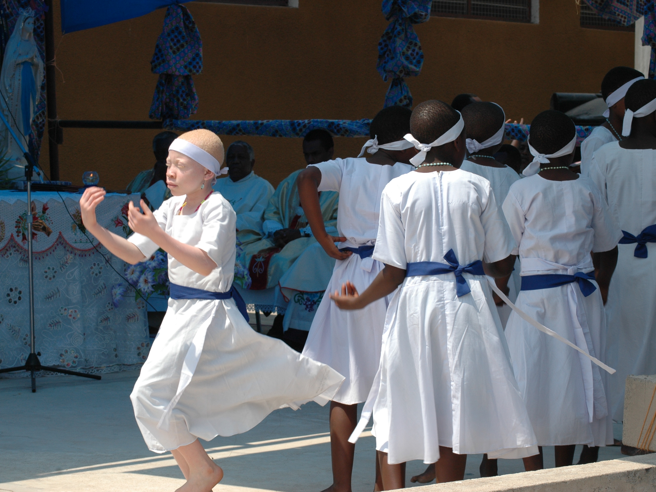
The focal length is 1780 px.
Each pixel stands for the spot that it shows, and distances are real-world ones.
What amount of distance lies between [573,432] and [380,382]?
1.38 metres

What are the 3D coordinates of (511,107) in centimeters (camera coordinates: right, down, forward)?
(285, -214, 2765)

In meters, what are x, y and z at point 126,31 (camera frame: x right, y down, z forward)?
(-2.58, -2.73, 22.76)

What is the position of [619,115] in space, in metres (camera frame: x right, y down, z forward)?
(1.59, -0.71, 9.72)

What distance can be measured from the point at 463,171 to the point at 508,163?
6452mm

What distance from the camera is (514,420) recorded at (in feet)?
20.2

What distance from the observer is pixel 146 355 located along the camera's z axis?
13691 millimetres

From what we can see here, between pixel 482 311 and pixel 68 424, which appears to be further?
pixel 68 424

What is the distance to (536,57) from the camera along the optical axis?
27884 mm

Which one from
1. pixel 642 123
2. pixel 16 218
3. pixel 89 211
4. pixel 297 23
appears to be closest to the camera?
pixel 89 211

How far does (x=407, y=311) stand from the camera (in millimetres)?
6302

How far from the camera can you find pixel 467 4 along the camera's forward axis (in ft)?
89.8

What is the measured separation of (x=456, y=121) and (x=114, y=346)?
7471mm

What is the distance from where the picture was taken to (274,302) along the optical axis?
15.2 m

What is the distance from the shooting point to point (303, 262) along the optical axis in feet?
48.5

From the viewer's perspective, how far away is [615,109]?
382 inches

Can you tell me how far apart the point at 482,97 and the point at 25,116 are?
1346cm

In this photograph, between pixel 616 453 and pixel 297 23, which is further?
pixel 297 23

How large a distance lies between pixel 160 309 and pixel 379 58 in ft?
9.70

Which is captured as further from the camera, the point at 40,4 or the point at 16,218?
the point at 40,4

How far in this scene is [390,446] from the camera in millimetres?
6188

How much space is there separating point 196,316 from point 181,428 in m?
0.45

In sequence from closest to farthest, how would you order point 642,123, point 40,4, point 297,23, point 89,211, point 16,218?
1. point 89,211
2. point 642,123
3. point 16,218
4. point 40,4
5. point 297,23
